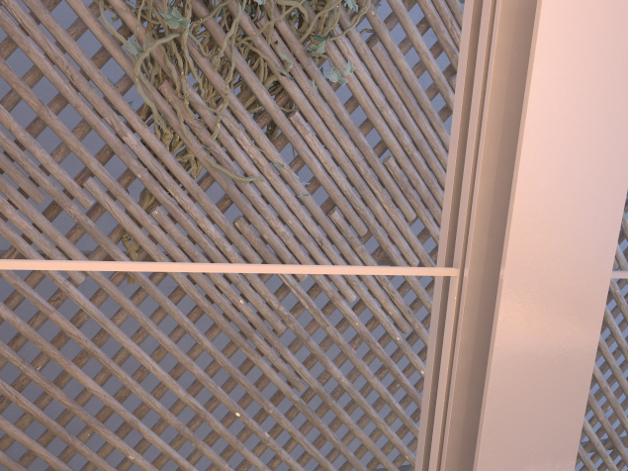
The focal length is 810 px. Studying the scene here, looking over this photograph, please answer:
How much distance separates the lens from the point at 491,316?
1.03m

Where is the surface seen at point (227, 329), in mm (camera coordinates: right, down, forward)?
(-258, 275, 2492)

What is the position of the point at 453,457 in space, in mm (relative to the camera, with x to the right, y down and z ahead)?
(184, 281, 1041)

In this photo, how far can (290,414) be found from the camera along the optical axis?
268 cm

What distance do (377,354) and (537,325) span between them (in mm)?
1798

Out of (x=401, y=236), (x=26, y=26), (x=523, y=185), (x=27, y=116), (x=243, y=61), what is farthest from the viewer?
(x=27, y=116)

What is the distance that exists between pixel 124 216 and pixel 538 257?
5.17 feet

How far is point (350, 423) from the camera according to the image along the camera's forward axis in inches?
107

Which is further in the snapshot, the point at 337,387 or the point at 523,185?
the point at 337,387

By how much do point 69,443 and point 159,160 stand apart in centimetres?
82

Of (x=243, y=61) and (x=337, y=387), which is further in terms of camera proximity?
(x=337, y=387)

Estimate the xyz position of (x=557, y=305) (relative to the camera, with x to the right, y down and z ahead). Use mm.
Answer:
(285, 78, 971)

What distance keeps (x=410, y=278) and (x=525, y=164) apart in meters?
1.84

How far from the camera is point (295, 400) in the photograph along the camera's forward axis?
2.61 m

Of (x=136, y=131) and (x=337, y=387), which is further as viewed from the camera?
(x=337, y=387)

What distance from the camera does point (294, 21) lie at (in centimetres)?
253

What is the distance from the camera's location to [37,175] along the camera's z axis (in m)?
2.23

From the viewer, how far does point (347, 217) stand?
8.66 feet

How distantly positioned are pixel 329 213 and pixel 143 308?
149 centimetres

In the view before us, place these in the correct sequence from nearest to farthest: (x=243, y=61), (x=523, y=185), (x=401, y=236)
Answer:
(x=523, y=185) < (x=243, y=61) < (x=401, y=236)

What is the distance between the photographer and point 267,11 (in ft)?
8.11

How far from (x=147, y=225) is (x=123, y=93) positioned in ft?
1.07

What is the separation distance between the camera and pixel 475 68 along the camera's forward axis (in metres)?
1.06
